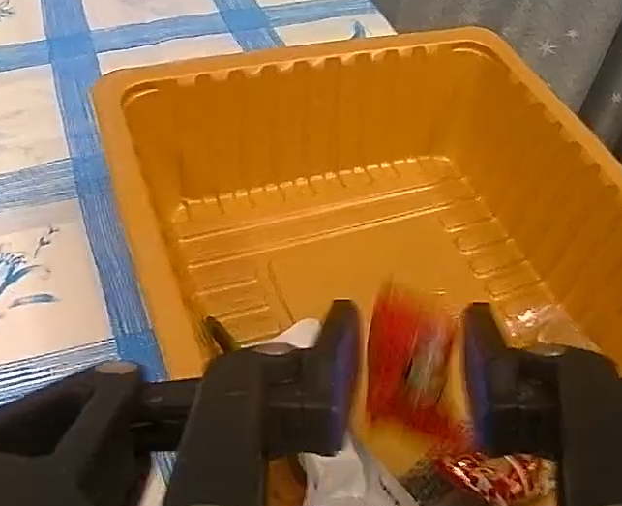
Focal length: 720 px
> i need the depth for the gold plastic tray near column 290, row 63
Measure in m.
The depth is 0.330m.
> i need the depth for the white wrapper near column 339, row 474
Measure in m.
The depth is 0.232m.
> i need the depth for the red foil candy near column 498, row 474
Measure in m.
The depth is 0.231m.
> i need the depth for the surface at column 574, row 457
Measure in m.
The depth is 0.075m.
> i need the depth for the surface at column 537, row 14
Measure in m.
The depth is 1.072m.
> i need the depth for the surface at column 604, row 421
Measure in m.
The depth is 0.081m.
> 0.8m — is the surface at column 306, row 267 closer than that to the camera? (yes/no)
Yes.
> How far away from the viewer does the surface at column 437, row 223 sit (m)?
Its depth is about 0.361m.
